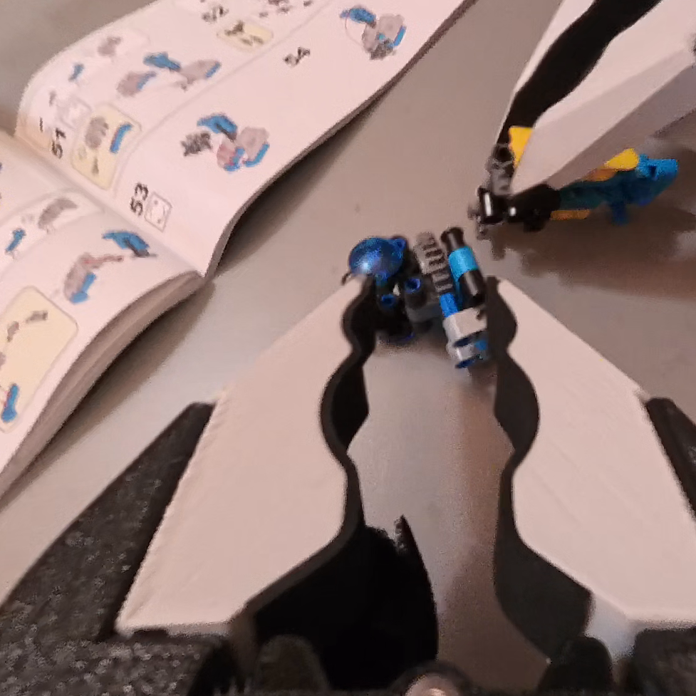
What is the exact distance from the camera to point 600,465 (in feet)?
0.253

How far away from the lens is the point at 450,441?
181 mm

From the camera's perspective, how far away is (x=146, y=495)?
0.083m

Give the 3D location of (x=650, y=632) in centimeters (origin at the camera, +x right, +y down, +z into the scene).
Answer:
(3.3, 3.1, 5.8)

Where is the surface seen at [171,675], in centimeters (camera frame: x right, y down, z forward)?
(-1.7, 3.3, 6.2)

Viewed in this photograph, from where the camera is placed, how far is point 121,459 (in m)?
0.209

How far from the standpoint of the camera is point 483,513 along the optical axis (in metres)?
0.170

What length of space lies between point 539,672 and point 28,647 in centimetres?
13.3

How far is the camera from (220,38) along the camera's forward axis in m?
0.271

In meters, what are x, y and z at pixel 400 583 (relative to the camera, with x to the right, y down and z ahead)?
(0.017, 0.069, 0.169)

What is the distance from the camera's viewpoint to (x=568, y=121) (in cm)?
14.0

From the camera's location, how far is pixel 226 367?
0.213 m

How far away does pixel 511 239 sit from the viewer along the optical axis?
0.664 feet
